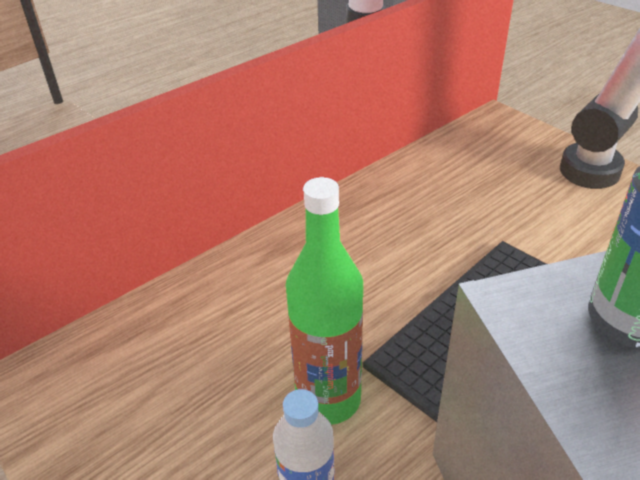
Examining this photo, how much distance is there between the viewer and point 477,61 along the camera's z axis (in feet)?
3.809

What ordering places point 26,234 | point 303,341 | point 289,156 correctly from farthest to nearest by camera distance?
point 289,156
point 26,234
point 303,341

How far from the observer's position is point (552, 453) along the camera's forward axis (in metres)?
0.427

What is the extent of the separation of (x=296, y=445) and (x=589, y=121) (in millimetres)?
694

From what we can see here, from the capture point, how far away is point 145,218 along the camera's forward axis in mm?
846

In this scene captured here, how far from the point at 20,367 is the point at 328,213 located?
1.583 ft

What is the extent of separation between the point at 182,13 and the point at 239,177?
296.0cm

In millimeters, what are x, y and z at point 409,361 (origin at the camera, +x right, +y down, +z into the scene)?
(106, 144, 766)

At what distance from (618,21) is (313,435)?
3403 mm

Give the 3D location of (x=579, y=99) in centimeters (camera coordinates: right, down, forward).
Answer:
(109.5, -59.3, 273.0)

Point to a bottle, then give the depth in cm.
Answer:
[326, 309], 60.1 cm

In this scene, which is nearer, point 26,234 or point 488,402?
point 488,402

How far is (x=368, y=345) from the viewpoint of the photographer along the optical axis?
0.808 m

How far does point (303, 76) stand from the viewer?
90.4 centimetres

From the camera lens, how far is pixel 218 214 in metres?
0.929

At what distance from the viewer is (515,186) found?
1046mm

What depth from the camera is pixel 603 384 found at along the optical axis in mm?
447
